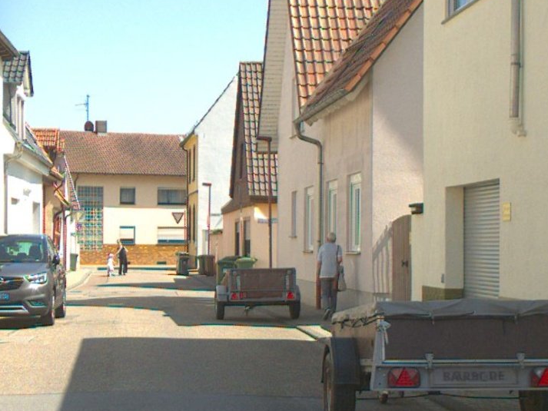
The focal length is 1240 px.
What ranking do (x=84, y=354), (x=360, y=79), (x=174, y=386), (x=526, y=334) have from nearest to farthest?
(x=526, y=334) < (x=174, y=386) < (x=84, y=354) < (x=360, y=79)

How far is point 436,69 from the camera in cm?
1834

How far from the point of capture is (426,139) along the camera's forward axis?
61.9ft

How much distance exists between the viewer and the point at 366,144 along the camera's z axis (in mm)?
23458

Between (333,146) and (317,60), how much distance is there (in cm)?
272

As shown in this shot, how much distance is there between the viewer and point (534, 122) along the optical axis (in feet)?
46.4

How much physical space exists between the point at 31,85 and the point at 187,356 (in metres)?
24.6

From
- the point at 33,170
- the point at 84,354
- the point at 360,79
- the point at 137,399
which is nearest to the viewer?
the point at 137,399

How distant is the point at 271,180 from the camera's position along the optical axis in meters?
35.5

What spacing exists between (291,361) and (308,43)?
1411 centimetres

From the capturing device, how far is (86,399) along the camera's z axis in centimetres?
1170

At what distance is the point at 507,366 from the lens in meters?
9.19

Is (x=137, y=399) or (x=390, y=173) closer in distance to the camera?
(x=137, y=399)

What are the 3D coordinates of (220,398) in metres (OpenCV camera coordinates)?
(-0.52, 1.78, 12.01)

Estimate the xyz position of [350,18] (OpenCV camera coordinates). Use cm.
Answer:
(176, -418, 2966)

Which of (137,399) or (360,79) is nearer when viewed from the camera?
(137,399)

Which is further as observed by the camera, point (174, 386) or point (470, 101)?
point (470, 101)

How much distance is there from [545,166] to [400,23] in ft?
29.2

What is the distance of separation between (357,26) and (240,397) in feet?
60.6

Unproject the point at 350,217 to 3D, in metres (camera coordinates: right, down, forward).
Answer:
(1.50, 0.23, 25.13)

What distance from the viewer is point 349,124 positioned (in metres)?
25.0

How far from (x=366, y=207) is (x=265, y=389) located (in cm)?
1075

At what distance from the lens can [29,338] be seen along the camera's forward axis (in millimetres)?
19040
